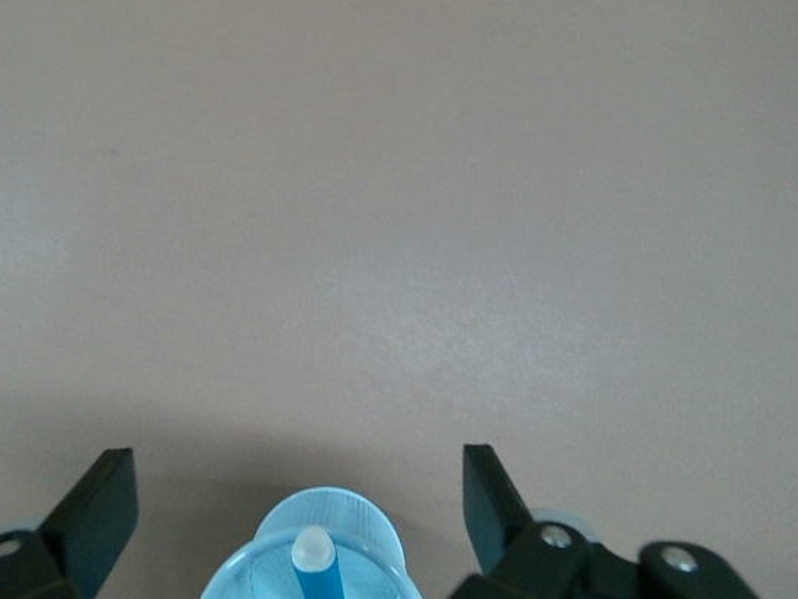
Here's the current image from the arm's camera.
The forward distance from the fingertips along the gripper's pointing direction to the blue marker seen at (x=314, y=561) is 0.7 in.
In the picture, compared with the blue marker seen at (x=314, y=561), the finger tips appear higher.
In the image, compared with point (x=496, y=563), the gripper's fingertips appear higher.
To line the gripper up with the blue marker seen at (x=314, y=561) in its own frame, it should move 0.1 in right and 1.8 in down.
